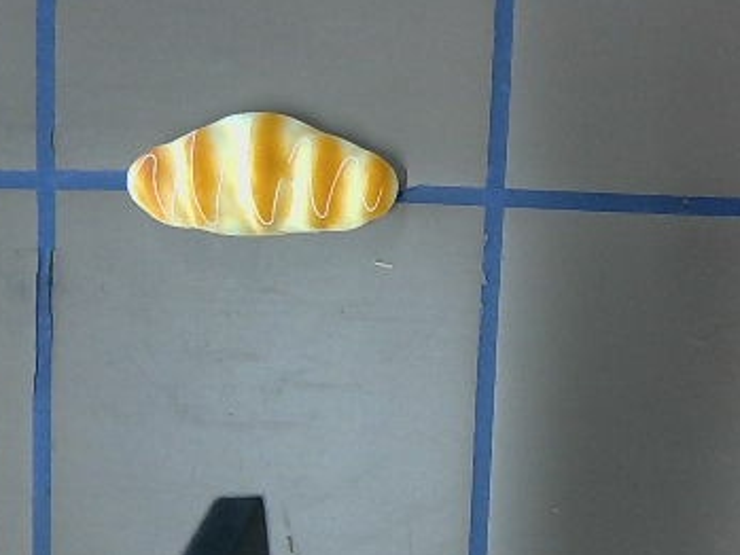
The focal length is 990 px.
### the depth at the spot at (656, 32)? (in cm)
Somewhere near 47.6 centimetres.

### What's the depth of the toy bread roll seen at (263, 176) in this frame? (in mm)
It's roughly 479 millimetres from the lens.

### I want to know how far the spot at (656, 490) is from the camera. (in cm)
Depth: 49.6 centimetres.

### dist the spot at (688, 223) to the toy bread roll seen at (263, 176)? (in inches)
Approximately 8.2 inches.

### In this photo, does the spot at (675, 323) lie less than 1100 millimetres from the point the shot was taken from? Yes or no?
Yes.

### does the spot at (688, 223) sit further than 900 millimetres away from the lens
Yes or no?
No.

